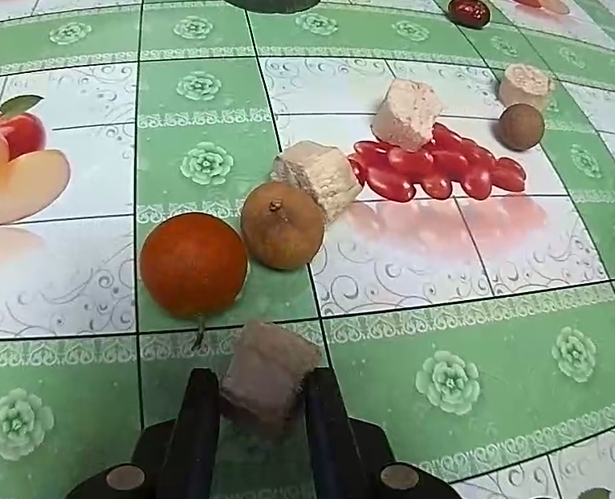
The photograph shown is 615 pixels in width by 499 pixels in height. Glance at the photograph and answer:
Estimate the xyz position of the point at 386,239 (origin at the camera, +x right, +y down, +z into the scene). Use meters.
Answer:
(0.029, -0.004, 0.181)

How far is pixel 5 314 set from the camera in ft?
0.455

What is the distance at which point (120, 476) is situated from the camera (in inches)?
2.95

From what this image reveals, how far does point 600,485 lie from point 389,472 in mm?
115

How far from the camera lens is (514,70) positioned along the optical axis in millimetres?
235

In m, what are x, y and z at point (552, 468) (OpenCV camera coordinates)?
(0.084, 0.072, 0.139)

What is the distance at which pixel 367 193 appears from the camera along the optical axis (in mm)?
191

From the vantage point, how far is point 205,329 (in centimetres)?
15.0

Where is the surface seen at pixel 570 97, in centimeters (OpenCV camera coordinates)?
(16.6, -9.4, 26.9)

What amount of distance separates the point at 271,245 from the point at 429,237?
0.220 feet

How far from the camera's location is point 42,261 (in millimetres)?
152

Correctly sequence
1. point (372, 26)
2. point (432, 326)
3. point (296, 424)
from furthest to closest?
point (372, 26), point (432, 326), point (296, 424)

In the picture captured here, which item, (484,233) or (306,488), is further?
(484,233)

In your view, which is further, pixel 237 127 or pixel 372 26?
pixel 372 26

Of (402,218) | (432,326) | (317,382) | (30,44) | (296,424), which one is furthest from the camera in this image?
(30,44)

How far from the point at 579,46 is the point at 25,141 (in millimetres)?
376

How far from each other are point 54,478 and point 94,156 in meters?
0.122

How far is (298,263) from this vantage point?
0.156 metres

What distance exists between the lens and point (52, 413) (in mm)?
125

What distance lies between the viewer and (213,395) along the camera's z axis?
108mm

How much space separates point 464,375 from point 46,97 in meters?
0.207

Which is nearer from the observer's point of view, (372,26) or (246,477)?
(246,477)

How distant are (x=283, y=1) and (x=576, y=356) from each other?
0.770ft
